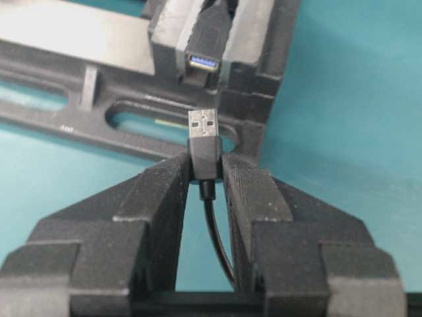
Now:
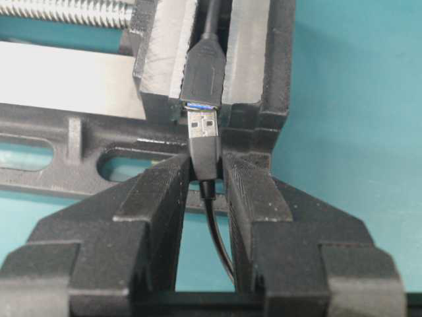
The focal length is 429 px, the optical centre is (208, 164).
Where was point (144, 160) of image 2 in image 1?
[149, 117]
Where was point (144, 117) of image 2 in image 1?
[153, 72]
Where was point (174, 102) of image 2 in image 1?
[180, 54]
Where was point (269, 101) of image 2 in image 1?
[266, 65]
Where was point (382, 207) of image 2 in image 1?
[365, 185]
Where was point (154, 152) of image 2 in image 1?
[159, 110]
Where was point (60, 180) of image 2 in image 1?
[71, 122]
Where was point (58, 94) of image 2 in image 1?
[79, 44]
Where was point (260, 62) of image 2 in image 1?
[262, 30]
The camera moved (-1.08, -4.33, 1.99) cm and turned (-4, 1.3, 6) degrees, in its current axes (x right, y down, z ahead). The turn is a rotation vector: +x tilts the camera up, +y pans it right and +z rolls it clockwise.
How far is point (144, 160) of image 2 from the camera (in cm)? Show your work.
Match in image 1: (149, 117)
Lens distortion: small
Without the rotation = (149, 117) rotated by (4, -1.3, -6) degrees = (132, 93)
Parallax in y = 93 - 160 = -67 px
Pixels from centre = 93 - 164 = -71 px
Depth = (focal length · move down - pixels from centre · move ahead) / parallax = (429 · (-4.33) - (-71) · 1.99) / (-67) = (-1857.57 - (-141.29)) / (-67) = -1716.28 / (-67) = 25.6 cm
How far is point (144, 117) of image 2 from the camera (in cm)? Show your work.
Match in image 1: (153, 72)
Lens distortion: small
Without the rotation = (153, 72) rotated by (4, -1.3, -6) degrees = (131, 47)
Parallax in y = 47 - 117 = -70 px
Pixels from centre = 47 - 164 = -117 px
Depth = (focal length · move down - pixels from centre · move ahead) / parallax = (429 · (-4.33) - (-117) · 1.99) / (-70) = (-1857.57 - (-232.83)) / (-70) = -1624.74 / (-70) = 23.2 cm
